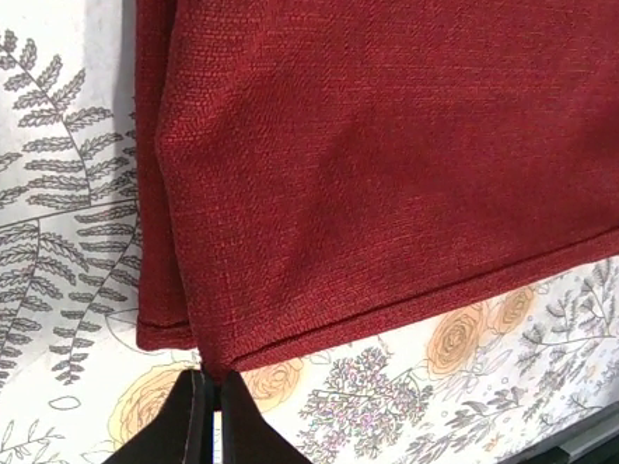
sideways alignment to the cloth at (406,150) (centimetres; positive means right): 6.0
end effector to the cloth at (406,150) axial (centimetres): 7.6
